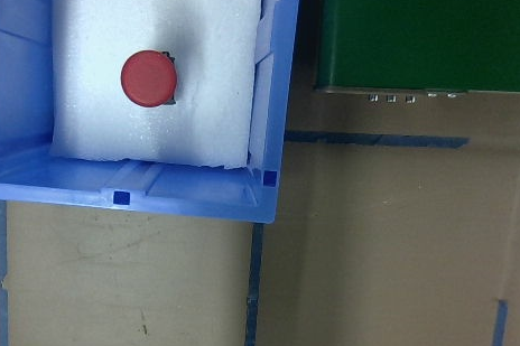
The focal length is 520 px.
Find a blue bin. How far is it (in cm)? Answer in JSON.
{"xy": [12, 167], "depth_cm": 37.2}
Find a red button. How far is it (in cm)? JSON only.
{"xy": [149, 80], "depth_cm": 35.2}
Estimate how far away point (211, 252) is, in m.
0.492
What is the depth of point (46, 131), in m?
0.431
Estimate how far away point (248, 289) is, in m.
0.498
